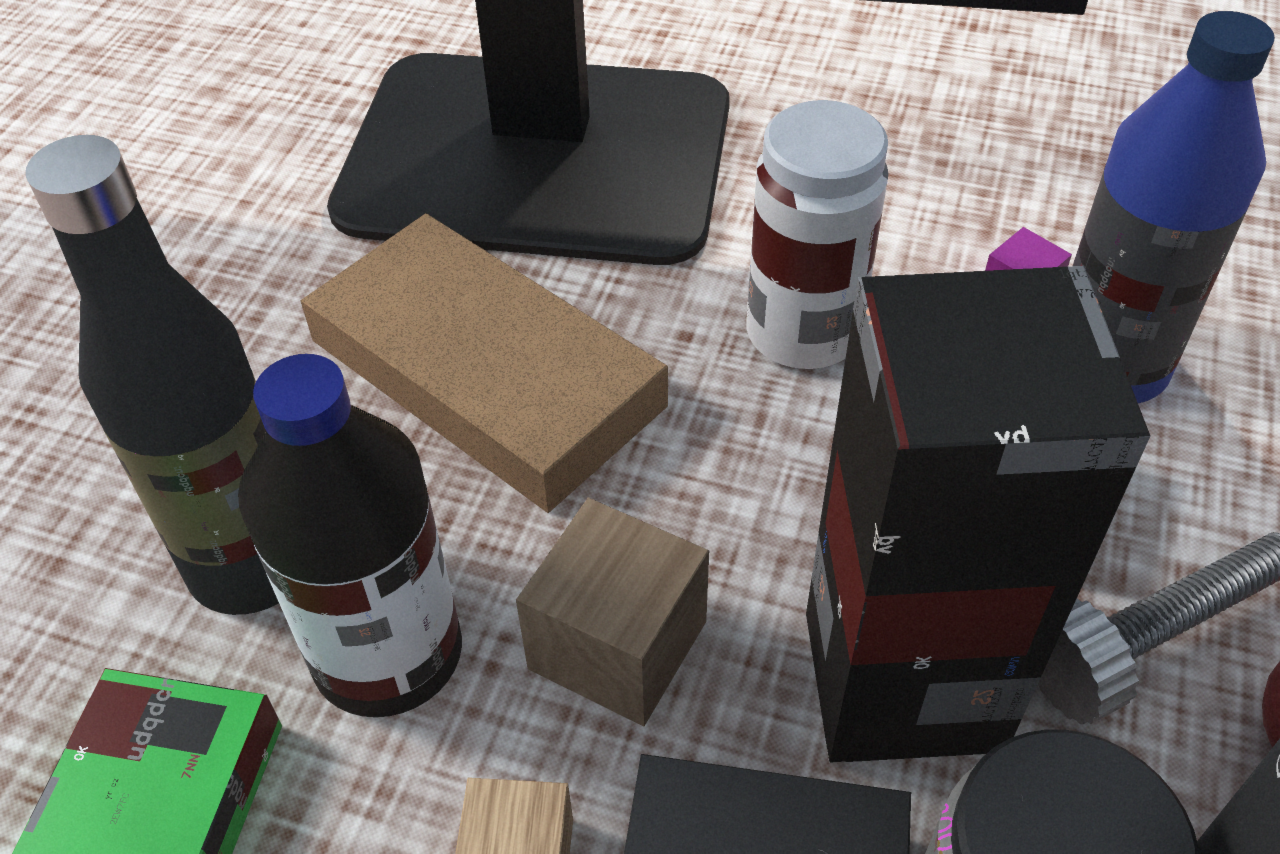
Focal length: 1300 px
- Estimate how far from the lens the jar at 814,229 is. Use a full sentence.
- The distance between the camera and the jar at 814,229 comes out to 58.9 cm.
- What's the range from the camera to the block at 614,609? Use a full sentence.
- Looking through the camera, the block at 614,609 is about 51.4 cm away.
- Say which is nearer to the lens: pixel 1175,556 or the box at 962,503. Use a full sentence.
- For pixel 1175,556 versus the box at 962,503, closer to the camera is the box at 962,503.
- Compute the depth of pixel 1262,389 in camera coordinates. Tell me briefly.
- The camera sees pixel 1262,389 at a depth of 65.6 cm.
